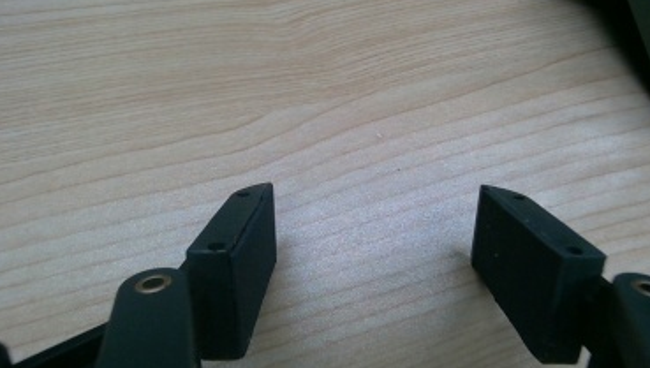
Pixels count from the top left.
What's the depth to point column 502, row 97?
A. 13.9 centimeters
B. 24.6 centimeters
A
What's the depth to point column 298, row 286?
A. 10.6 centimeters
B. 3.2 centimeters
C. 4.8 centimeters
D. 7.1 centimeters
A
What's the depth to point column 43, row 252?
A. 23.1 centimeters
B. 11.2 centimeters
B
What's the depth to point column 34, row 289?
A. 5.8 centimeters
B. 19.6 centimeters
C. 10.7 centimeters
C
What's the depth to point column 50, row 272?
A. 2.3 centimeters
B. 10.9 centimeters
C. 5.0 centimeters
B
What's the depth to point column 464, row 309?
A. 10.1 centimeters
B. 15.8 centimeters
A
